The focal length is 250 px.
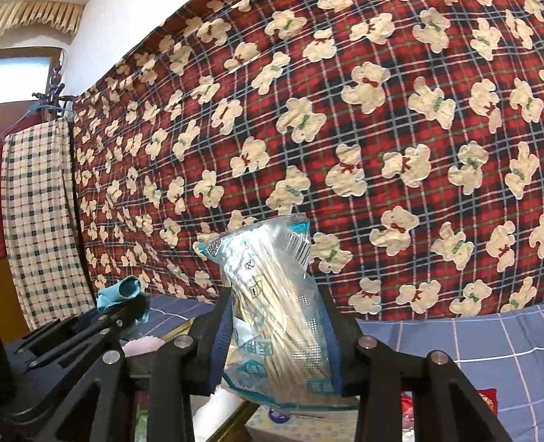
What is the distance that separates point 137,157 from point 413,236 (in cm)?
61.6

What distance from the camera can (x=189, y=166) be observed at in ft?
1.527

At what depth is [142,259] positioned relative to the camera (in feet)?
2.252

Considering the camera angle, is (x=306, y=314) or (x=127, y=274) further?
(x=127, y=274)

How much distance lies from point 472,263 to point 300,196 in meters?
0.294

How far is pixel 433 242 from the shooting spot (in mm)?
306

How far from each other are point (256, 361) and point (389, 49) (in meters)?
0.383

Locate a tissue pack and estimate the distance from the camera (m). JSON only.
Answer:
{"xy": [302, 436], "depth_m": 0.137}

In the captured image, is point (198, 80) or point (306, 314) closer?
point (306, 314)

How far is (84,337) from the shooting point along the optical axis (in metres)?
0.100

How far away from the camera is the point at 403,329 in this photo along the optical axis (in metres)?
0.318

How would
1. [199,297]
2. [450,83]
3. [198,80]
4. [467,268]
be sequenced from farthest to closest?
[199,297], [198,80], [467,268], [450,83]

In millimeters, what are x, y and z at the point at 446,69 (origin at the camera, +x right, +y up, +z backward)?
(246, 219, -237)

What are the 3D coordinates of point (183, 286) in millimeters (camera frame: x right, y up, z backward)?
(-232, -168, -600)

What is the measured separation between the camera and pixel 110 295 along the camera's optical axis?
0.483ft

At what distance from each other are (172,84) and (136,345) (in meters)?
0.525

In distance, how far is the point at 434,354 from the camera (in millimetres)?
61

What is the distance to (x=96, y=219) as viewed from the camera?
777 mm
